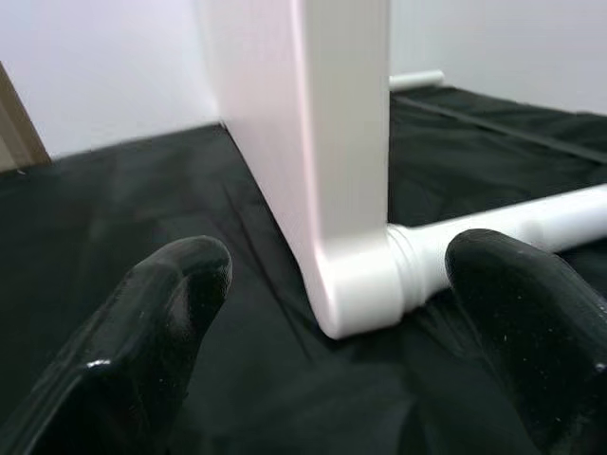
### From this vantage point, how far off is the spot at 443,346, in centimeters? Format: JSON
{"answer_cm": 17.4}

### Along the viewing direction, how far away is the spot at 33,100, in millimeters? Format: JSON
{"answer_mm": 515}

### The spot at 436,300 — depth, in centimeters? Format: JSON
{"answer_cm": 19.7}

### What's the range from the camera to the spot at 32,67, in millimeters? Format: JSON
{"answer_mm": 501}

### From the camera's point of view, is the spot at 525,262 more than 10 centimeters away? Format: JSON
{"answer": false}

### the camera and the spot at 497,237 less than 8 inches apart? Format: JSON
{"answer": true}

